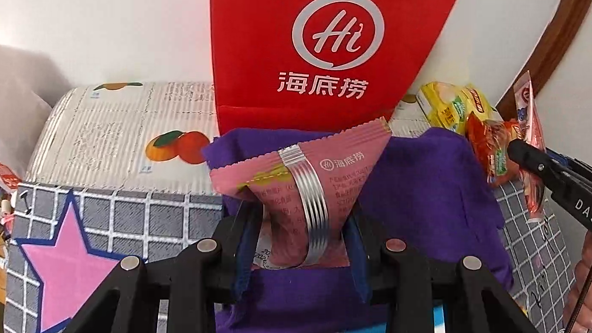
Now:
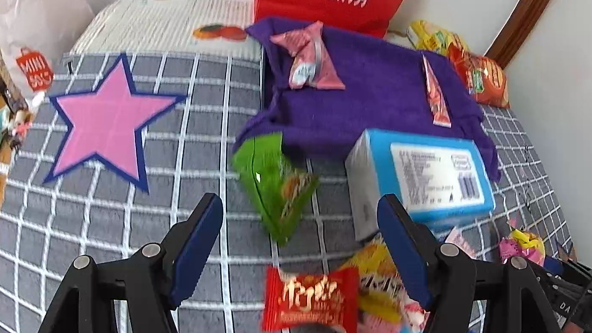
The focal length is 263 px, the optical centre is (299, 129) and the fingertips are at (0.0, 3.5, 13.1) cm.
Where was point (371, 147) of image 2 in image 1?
out of view
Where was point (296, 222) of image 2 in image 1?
out of view
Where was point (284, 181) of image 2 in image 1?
out of view
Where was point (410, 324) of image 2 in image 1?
out of view
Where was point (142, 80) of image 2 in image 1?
[95, 233]
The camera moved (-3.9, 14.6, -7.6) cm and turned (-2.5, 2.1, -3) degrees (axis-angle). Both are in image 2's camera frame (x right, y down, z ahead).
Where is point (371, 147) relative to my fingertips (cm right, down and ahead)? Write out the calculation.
In image 1: out of view, so can't triangulate
Depth by eye ≈ 22.2 cm
Right of the camera = (x − centre x) × depth ÷ focal length = (371 − 299) × 22.2 ÷ 263 = 6.1 cm
Down from the camera = (y − centre y) × depth ÷ focal length = (147 − 129) × 22.2 ÷ 263 = 1.5 cm
Offset = (right, down, depth) − fingertips = (6.1, 1.5, 22.2) − (0.0, 3.5, 13.1) = (6.1, -2.0, 9.1) cm
Between the fingers? no
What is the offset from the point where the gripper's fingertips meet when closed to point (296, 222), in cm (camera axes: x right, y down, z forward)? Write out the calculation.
In image 1: out of view, so can't triangulate
Depth by eye ≈ 21.4 cm
Right of the camera ≈ -0.3 cm
Down from the camera ≈ 7.9 cm
Offset = (right, down, depth) − fingertips = (-0.3, 7.9, 21.4) − (0.0, 3.5, 13.1) = (-0.3, 4.4, 8.3) cm
Between the fingers? no
